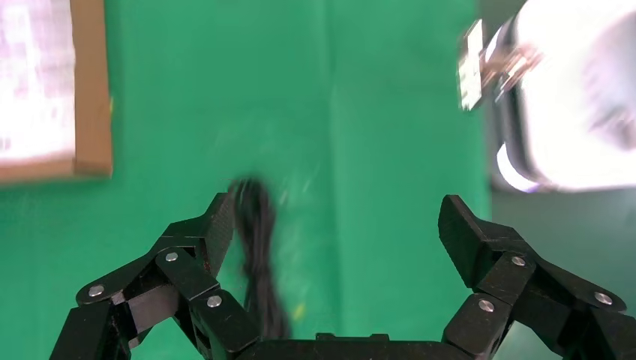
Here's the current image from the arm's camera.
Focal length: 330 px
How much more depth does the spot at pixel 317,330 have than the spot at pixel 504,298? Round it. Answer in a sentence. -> From the viewpoint, the spot at pixel 317,330 is farther than the spot at pixel 504,298 by approximately 24 cm.
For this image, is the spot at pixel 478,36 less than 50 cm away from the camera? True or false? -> true
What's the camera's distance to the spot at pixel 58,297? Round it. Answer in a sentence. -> The distance between the lens and the spot at pixel 58,297 is 34 cm.
